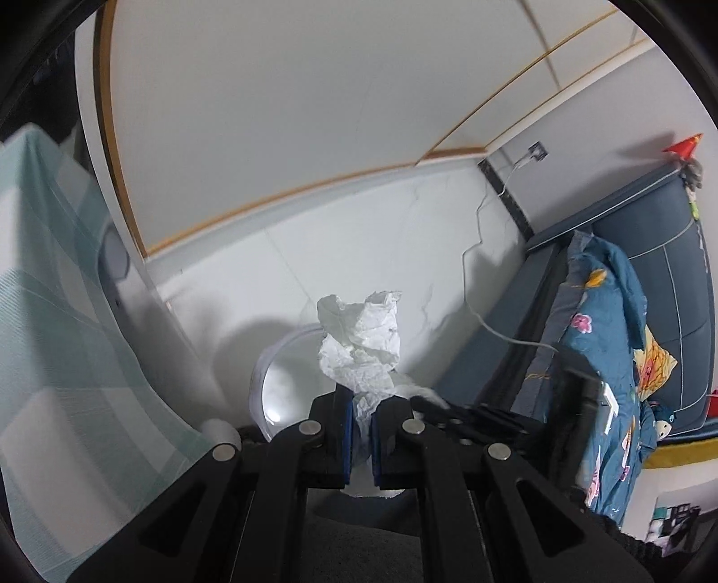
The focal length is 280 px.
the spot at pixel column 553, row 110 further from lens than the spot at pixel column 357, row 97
Yes
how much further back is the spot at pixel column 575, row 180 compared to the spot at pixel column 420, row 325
14.9 centimeters
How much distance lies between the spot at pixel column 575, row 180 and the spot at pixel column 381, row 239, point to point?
104.9 centimeters
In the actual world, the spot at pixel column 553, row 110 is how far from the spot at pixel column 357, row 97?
117.1 centimeters
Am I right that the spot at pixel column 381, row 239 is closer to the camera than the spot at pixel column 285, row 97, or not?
No
